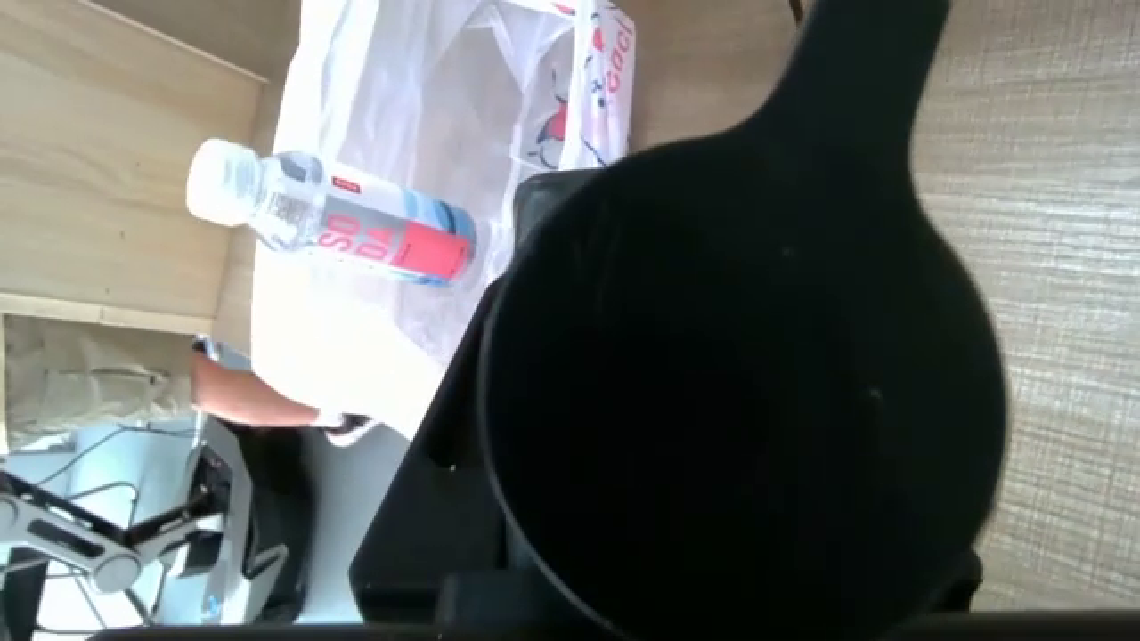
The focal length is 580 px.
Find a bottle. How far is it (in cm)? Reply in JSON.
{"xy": [323, 210], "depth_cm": 30.6}
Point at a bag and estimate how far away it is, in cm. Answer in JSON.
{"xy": [460, 97], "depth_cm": 45.5}
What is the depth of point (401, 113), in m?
0.431
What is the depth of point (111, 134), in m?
0.630
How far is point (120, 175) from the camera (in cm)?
64.2
